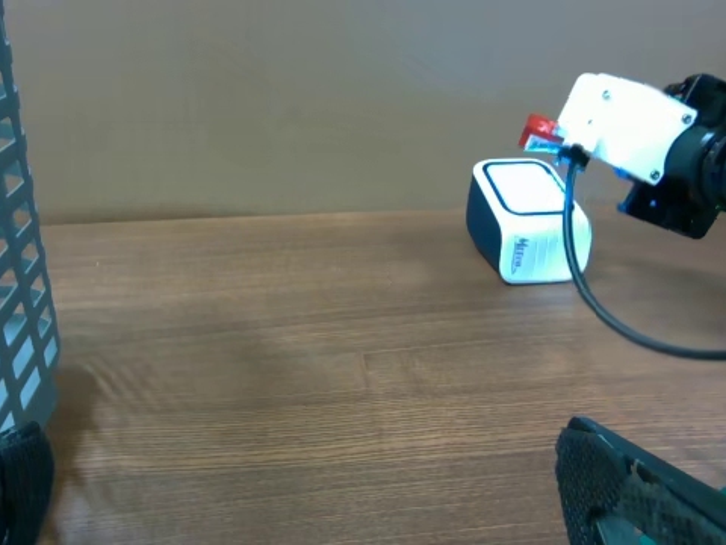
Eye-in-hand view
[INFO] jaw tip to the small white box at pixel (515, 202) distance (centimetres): 44
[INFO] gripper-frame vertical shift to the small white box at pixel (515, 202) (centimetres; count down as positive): 7
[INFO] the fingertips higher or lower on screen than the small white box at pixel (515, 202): lower
